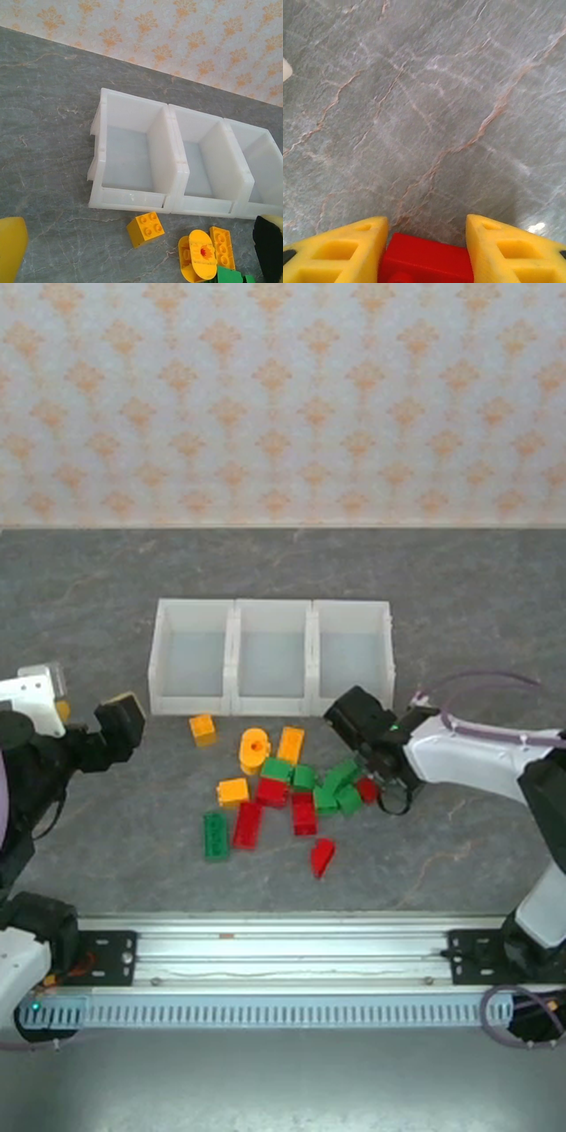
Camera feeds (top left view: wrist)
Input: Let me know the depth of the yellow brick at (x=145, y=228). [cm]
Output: 29.7 centimeters
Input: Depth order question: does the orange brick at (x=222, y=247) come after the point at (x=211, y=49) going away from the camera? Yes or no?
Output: no
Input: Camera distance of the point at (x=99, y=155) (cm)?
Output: 29.2 centimeters
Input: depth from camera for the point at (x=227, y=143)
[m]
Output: 0.416 meters
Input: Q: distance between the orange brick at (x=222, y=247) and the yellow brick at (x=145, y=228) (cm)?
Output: 14.3 centimeters
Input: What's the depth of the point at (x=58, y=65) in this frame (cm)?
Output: 48.9 centimeters
